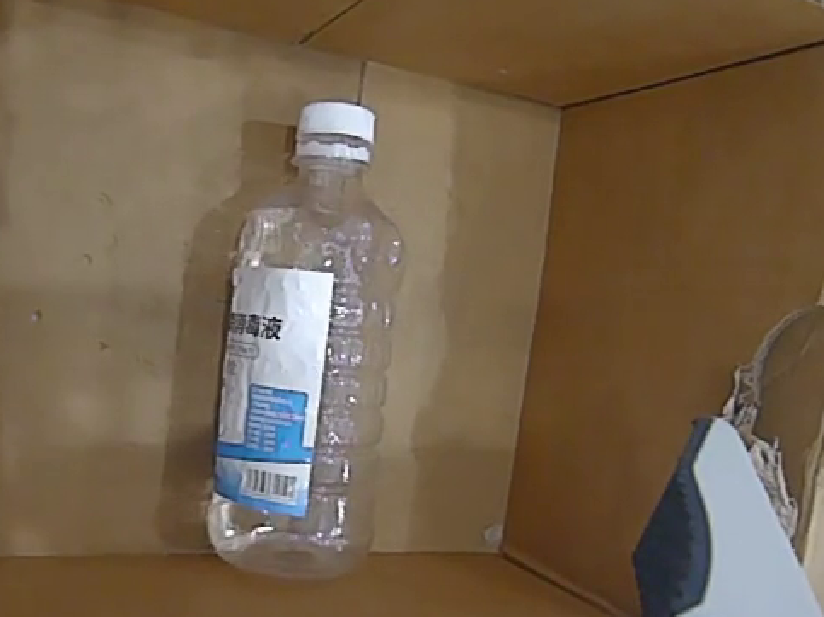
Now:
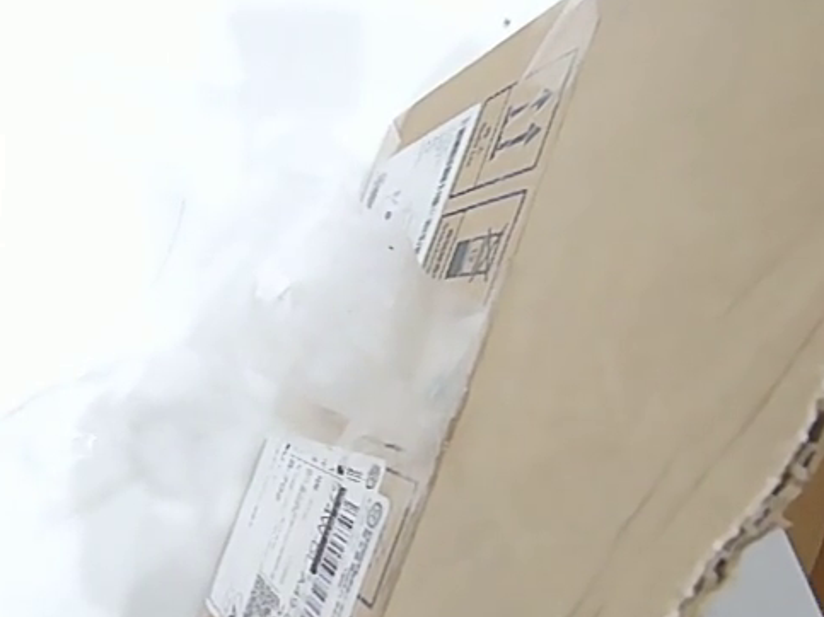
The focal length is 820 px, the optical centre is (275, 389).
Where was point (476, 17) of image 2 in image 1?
out of view
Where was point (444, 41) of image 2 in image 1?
out of view
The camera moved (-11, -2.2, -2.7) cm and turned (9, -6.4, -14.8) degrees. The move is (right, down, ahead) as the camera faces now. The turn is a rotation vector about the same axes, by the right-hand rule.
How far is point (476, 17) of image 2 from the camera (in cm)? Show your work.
Same point in image 1: out of view, so can't triangulate
Depth by eye ≈ 35.1 cm
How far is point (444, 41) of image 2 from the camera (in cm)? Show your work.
Same point in image 1: out of view, so can't triangulate
Depth by eye ≈ 34.8 cm
